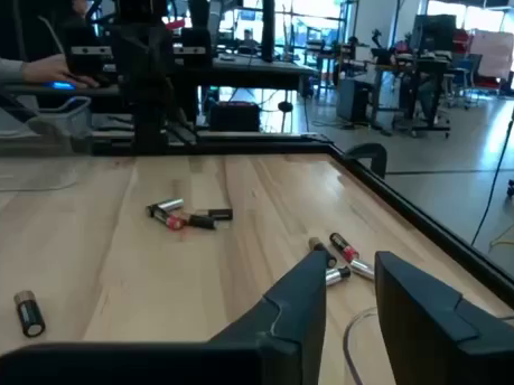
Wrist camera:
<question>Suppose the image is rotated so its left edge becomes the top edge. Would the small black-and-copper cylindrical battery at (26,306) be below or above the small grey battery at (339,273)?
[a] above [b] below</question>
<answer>a</answer>
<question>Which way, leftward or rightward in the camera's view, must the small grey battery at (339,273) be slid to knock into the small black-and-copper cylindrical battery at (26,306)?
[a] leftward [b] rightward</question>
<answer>a</answer>
